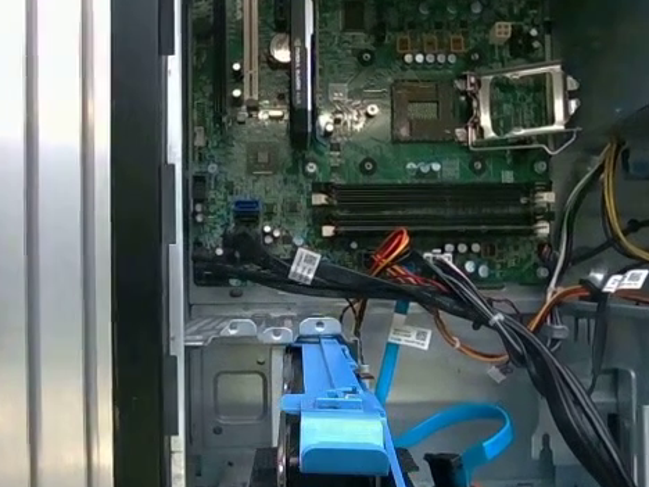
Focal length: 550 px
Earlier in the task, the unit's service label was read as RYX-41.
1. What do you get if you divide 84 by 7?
12
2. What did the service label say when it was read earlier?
RYX-41
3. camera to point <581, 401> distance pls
28.9 centimetres
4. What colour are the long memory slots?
Black
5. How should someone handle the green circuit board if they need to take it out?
Hold it by its edges and avoid touching the chips or contacts.
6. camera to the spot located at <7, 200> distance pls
37.6 centimetres
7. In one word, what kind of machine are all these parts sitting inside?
Computer
